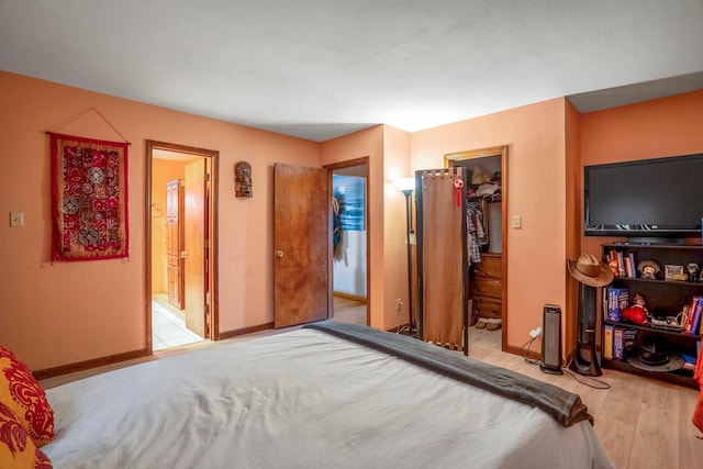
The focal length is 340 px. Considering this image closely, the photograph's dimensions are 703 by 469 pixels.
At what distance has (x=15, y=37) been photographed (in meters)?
2.06

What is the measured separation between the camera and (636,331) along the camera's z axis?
9.49 feet

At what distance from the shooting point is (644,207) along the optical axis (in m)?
2.81

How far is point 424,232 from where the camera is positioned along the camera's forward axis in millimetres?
3398

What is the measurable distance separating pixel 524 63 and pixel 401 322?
9.34 feet

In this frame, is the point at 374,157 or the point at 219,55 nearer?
the point at 219,55

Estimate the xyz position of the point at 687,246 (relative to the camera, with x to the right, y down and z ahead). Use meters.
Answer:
(2.50, 0.09, 2.51)

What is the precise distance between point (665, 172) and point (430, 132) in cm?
212

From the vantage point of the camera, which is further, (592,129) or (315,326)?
(592,129)

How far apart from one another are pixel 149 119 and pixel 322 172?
6.57ft

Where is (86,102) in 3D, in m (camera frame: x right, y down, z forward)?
(-2.24, -1.11, 2.84)

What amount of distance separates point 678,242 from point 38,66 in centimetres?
510

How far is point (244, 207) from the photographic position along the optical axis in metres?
3.89

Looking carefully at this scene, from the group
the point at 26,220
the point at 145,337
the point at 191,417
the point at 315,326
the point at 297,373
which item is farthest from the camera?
the point at 145,337

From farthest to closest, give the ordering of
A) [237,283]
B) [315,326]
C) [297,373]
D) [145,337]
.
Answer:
[237,283]
[145,337]
[315,326]
[297,373]

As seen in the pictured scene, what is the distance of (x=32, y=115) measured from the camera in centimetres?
262

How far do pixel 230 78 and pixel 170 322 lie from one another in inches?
132

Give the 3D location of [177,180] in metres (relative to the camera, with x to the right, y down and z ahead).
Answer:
(-2.53, -0.78, 4.88)

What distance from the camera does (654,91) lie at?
9.18 feet

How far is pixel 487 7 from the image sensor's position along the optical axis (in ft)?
5.83

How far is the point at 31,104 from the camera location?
8.57ft

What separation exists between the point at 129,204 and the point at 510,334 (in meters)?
3.82
